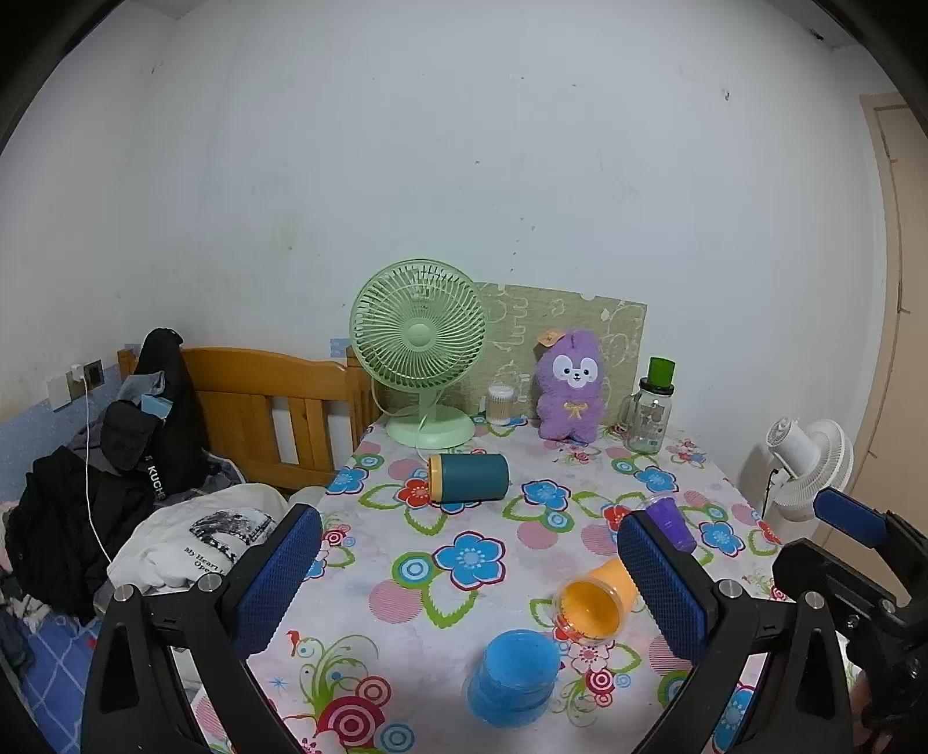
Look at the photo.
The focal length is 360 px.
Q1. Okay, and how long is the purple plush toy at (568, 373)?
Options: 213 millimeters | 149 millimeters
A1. 213 millimeters

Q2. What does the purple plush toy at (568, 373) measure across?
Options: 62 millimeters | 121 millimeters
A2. 121 millimeters

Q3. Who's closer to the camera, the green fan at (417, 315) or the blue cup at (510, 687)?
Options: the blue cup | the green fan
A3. the blue cup

